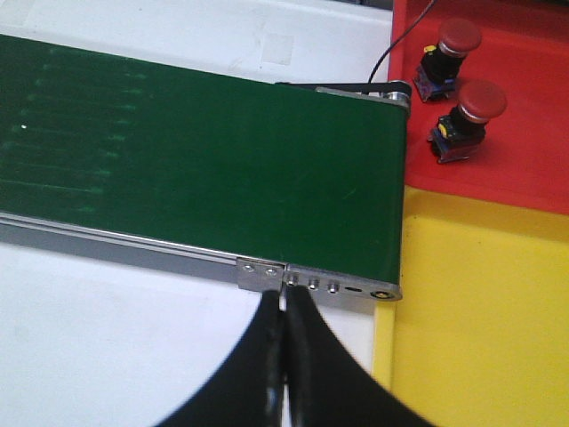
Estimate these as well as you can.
(1) If the robot shifts sideways to the camera's left, does it go away from or toward the red tray at column 518, row 168?
Solution: away from
(2) For someone standing behind the camera and looking the same way, is the red tray at column 518, row 168 to their left or right?
Solution: right
